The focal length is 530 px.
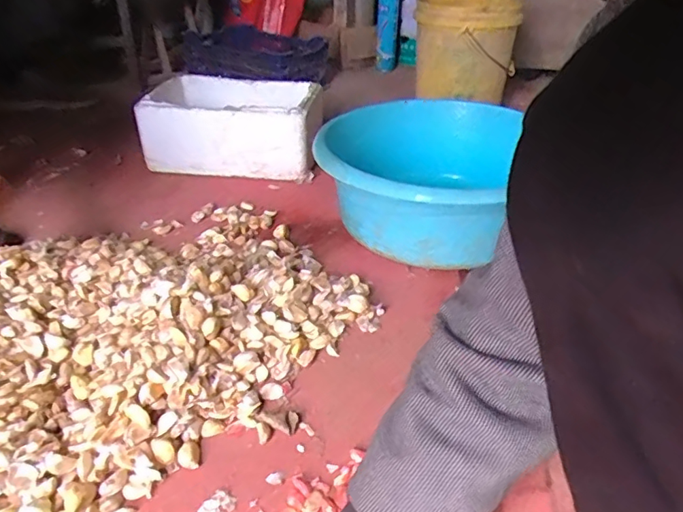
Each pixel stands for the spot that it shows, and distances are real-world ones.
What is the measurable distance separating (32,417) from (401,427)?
1.343 ft

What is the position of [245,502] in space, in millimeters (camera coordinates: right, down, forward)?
(-88, 227, 491)

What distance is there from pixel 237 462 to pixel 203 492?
0.043m

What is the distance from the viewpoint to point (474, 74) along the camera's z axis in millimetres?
1327

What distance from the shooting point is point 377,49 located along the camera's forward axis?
5.888 ft

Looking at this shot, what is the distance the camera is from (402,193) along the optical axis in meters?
0.696

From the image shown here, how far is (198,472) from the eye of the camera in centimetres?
51.7

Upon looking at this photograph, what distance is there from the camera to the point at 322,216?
3.059 ft

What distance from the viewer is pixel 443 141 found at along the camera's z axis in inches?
38.12

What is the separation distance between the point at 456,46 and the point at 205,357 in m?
1.022

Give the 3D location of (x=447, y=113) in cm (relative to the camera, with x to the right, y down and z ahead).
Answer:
(19.4, -26.1, 97.8)

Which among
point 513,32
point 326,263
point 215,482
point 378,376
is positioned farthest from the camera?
point 513,32

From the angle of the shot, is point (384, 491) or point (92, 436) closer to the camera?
point (384, 491)

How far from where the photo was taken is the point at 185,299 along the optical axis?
24.90 inches

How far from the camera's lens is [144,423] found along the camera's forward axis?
20.63 inches

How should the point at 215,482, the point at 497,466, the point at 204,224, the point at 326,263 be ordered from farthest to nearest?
1. the point at 204,224
2. the point at 326,263
3. the point at 215,482
4. the point at 497,466

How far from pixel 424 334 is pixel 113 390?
36.4 centimetres

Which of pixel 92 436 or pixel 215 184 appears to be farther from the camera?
pixel 215 184

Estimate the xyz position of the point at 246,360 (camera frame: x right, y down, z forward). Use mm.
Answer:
(-107, 118, 603)

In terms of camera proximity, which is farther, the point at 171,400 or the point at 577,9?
the point at 577,9

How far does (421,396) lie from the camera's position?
345mm

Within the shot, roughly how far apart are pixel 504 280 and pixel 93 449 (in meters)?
0.425

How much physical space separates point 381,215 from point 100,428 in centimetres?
43.3
